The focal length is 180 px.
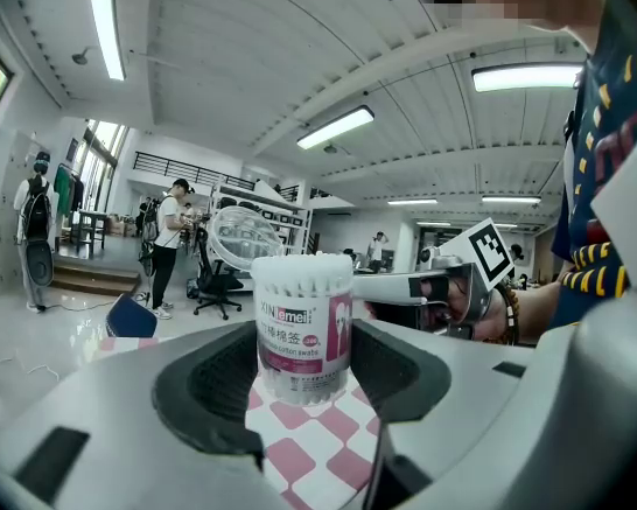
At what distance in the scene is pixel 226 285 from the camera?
213.6cm

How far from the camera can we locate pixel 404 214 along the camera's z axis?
5867mm

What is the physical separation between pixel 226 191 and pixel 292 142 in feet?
4.860

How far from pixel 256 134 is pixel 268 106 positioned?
0.863 m

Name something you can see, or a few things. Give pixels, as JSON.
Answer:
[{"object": "pink label", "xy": [303, 333]}, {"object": "clear dome", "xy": [242, 233]}]

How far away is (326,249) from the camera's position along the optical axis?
6.793 meters

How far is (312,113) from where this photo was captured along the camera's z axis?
1.790 meters

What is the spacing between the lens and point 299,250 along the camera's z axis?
13.640ft

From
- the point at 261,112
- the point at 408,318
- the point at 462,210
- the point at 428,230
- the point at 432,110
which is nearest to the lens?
the point at 408,318

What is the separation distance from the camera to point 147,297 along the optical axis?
6.009 ft

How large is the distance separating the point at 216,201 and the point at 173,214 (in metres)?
0.955

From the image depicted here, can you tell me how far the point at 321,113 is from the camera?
6.405 feet

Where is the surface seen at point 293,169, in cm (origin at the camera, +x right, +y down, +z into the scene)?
(-57.0, -198.9, 379.1)

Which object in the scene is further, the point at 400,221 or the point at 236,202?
the point at 400,221

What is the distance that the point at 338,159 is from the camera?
3.262 meters

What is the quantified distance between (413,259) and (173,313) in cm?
728.5

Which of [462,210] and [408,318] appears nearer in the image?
[408,318]

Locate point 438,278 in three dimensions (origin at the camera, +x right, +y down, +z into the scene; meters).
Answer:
(0.118, 0.025, 0.158)
